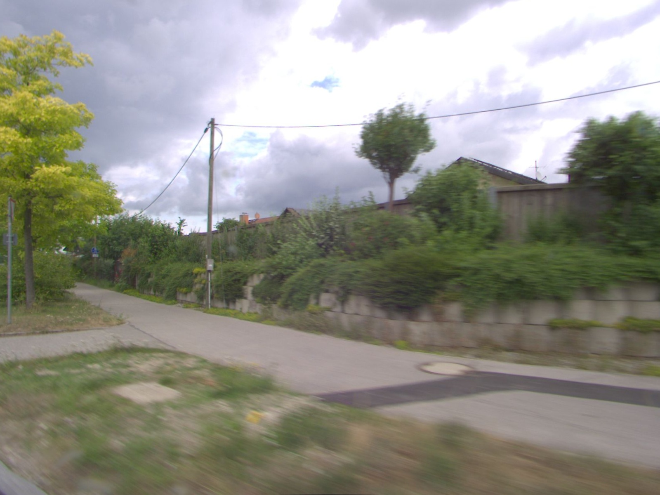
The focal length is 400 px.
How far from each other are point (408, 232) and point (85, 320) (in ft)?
25.9

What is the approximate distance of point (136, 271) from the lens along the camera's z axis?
78.5ft

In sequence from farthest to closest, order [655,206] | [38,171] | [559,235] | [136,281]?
[136,281] > [38,171] > [559,235] > [655,206]

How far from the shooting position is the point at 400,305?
7.67m

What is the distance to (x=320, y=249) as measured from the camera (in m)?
11.7

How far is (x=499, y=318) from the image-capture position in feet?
23.0

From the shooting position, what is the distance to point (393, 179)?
10.8 metres

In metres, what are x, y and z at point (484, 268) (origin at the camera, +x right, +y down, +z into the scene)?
(2.68, 0.35, 7.04)

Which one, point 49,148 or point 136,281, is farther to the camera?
point 136,281

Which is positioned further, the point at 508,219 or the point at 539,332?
the point at 508,219

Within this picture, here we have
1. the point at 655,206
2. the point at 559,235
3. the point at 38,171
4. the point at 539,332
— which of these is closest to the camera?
the point at 539,332

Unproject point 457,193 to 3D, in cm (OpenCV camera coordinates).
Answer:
(290, -118, 929)

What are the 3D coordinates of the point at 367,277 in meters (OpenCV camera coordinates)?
(0.74, 0.57, 8.02)

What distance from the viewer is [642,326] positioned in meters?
6.02

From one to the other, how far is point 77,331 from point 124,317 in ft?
7.28

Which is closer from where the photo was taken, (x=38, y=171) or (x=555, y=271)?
(x=555, y=271)

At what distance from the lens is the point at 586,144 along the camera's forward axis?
26.4 feet

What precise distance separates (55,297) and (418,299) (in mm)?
12791

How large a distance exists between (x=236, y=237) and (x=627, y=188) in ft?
41.5

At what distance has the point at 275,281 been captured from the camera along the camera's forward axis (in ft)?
37.7

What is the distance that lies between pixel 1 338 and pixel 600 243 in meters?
11.4

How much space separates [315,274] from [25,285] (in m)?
9.95

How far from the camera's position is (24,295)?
1126 cm
